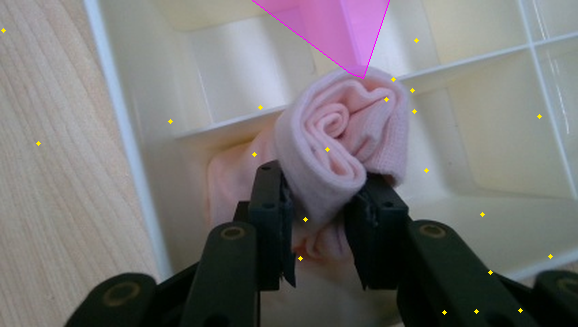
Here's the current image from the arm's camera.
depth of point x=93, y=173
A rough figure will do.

14 centimetres from the camera.

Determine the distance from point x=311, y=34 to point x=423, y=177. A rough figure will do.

Close to 9 centimetres.

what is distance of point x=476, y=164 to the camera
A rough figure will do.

Close to 16 centimetres.

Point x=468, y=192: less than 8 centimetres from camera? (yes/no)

no

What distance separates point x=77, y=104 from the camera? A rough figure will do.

Roughly 14 centimetres.

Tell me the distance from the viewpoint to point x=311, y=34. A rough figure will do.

It's roughly 15 centimetres from the lens.

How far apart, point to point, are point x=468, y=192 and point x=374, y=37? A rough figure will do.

I get 9 centimetres.

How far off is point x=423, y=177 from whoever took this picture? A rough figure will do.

Depth: 15 centimetres.

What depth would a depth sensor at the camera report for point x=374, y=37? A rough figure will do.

Point x=374, y=37 sits about 15 centimetres away.

